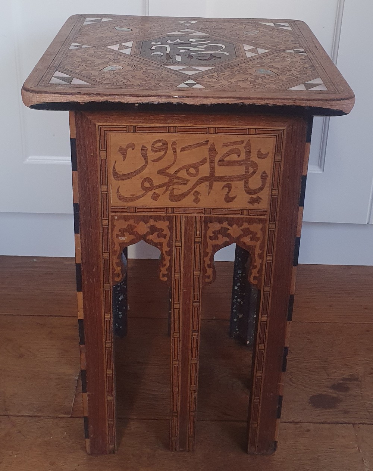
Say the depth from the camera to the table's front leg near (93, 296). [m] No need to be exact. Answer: roughly 1.01 m
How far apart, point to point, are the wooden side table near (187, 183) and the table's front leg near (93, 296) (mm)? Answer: roughly 175 mm
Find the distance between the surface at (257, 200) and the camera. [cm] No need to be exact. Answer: roughly 97 cm
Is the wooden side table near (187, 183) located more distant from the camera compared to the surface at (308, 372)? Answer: no
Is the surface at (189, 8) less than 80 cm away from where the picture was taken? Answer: no
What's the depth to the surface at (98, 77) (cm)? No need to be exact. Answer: roughly 95 cm
